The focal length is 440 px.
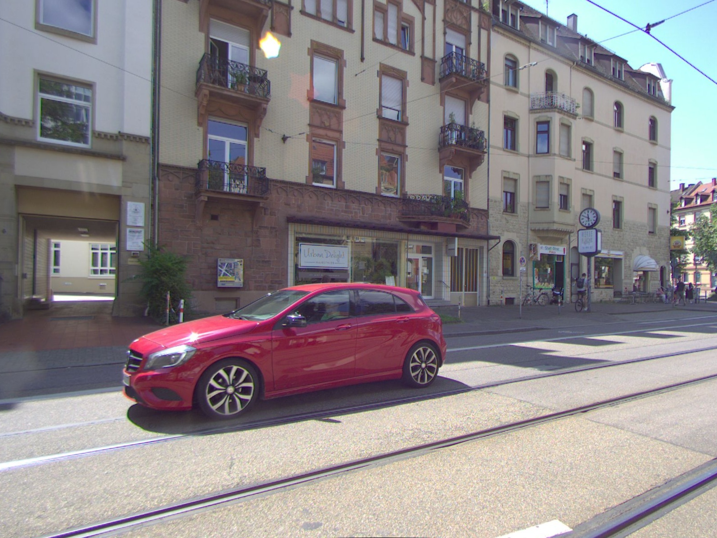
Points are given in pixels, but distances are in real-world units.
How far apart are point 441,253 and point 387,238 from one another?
296cm

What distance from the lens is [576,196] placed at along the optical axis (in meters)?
28.4

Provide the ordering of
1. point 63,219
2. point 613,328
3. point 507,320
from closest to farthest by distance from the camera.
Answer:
point 613,328 < point 507,320 < point 63,219

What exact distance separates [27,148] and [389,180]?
13480 mm

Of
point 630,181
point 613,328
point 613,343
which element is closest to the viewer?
point 613,343

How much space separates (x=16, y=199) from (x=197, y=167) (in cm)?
537

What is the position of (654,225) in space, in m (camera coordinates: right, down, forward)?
(23.48, -3.34, 33.71)

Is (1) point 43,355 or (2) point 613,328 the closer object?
(1) point 43,355

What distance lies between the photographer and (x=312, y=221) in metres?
18.6

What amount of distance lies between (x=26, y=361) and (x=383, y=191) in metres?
15.5

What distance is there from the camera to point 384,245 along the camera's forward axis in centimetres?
2610

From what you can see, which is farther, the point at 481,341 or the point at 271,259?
the point at 271,259

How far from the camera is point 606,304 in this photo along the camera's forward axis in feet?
81.2

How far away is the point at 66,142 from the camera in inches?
575

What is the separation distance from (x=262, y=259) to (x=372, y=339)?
12.6m

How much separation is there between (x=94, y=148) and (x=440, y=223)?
46.3 feet

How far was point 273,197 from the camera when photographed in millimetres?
17897

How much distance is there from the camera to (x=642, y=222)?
32.8m

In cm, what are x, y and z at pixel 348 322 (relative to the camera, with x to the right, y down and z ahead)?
(-12, 65, 564)

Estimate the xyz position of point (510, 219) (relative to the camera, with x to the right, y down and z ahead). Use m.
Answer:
(8.75, -2.77, 24.96)

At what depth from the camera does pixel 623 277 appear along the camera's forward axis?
3128 centimetres

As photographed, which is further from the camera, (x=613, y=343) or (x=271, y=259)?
(x=271, y=259)

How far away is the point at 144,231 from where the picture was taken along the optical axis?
1540 centimetres
